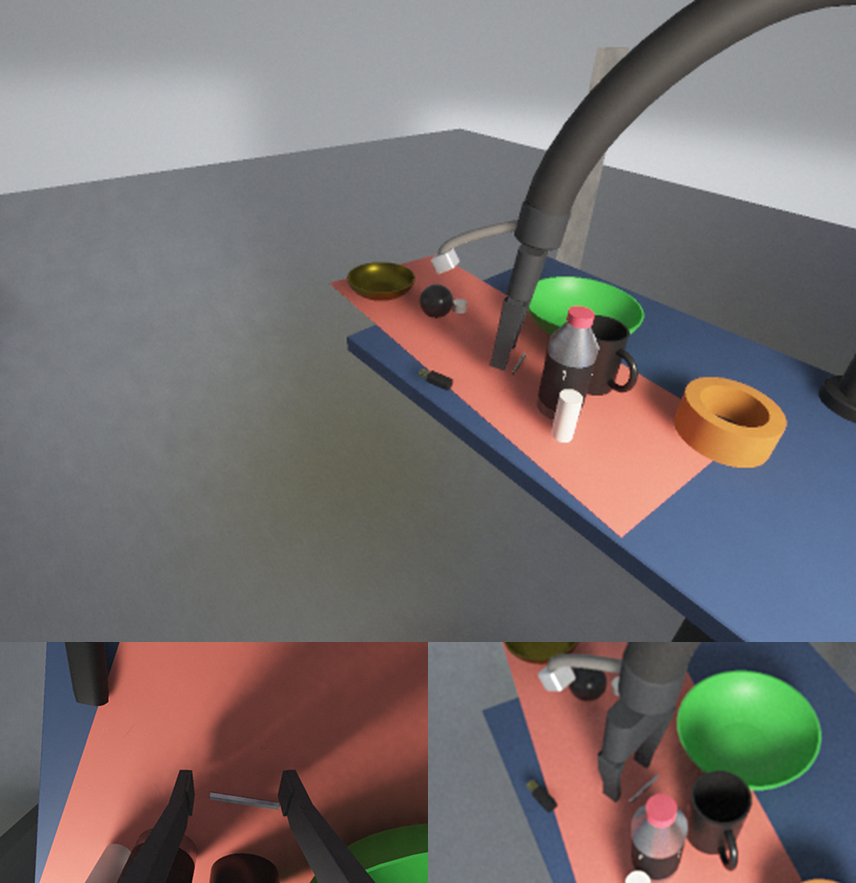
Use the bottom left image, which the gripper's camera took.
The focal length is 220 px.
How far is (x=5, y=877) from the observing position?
114.2 cm

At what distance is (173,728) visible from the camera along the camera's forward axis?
0.485ft

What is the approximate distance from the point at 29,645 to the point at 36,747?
53.7 cm

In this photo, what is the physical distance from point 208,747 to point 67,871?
236mm

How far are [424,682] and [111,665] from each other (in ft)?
0.568

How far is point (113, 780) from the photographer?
0.177 meters

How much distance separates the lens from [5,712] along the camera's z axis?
1.158m

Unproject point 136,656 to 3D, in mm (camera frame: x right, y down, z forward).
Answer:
(-43, -59, 127)

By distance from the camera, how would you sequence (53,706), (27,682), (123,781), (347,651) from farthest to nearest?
(27,682) → (123,781) → (53,706) → (347,651)

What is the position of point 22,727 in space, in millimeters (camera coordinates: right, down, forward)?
(-1006, -181, 1198)

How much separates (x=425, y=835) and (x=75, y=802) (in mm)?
249

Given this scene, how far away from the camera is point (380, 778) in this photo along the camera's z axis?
15.1 cm

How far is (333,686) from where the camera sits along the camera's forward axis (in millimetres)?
124

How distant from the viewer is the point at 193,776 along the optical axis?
167mm

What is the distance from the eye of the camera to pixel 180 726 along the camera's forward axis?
147 millimetres

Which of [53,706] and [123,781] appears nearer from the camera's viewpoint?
[53,706]

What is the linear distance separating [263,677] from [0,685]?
1448mm

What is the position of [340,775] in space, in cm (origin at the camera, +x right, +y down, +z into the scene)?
(8.7, 0.9, 15.3)

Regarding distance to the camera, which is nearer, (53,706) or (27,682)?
(53,706)

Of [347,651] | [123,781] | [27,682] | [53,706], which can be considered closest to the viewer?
[347,651]

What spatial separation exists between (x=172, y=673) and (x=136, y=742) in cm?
5.4

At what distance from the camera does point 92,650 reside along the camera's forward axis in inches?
4.54
